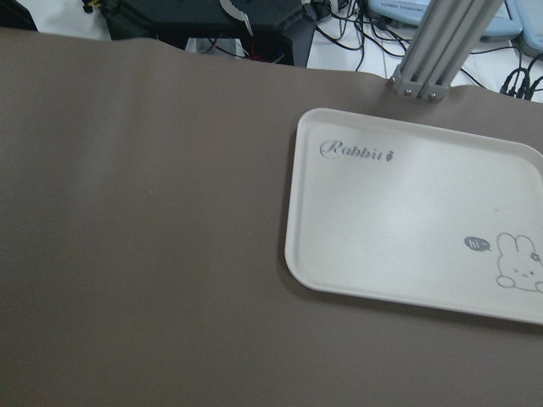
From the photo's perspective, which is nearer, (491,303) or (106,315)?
(106,315)

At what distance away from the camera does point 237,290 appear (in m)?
0.37

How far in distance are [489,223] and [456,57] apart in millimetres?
198

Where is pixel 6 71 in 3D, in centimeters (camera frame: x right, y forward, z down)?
(-32.0, 47.2, -16.2)

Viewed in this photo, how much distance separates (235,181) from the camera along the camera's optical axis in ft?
1.41

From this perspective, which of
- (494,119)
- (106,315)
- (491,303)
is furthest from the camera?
(494,119)

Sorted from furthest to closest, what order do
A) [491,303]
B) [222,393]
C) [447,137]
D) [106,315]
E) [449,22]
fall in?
[447,137]
[449,22]
[491,303]
[106,315]
[222,393]

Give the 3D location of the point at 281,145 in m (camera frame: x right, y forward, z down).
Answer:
(0.011, 0.460, -0.071)

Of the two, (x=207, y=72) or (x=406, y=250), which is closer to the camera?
(x=406, y=250)

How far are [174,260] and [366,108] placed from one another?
305mm

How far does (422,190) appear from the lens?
44.8cm

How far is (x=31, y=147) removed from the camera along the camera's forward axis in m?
0.42

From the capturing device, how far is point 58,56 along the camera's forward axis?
49.4 centimetres

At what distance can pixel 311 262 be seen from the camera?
38.8 cm

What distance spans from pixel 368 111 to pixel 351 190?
0.412 feet

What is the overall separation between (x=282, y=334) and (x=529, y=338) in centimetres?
23.8

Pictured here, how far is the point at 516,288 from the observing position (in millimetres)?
397

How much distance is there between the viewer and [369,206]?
430 millimetres

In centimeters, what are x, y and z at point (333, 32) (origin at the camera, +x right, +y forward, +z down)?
(11.6, 74.1, -32.5)

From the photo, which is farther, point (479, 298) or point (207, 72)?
point (207, 72)

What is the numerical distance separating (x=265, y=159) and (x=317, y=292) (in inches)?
6.33

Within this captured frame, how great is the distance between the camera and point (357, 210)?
425 mm

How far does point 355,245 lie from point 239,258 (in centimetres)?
11.9
